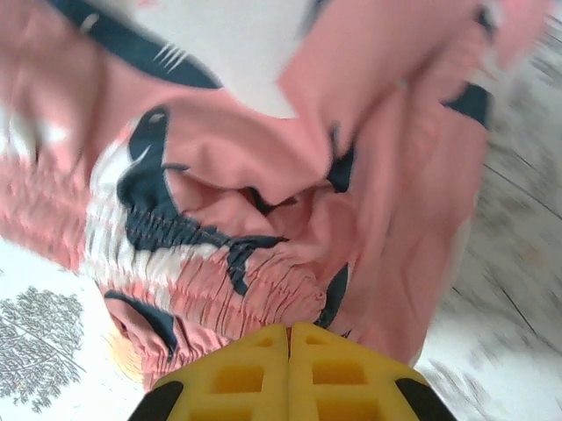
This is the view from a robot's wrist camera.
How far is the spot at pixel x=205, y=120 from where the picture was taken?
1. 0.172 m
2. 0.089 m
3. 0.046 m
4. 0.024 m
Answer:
1
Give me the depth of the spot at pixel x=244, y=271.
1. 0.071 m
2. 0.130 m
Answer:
2
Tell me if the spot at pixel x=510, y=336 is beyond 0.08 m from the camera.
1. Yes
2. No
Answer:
1
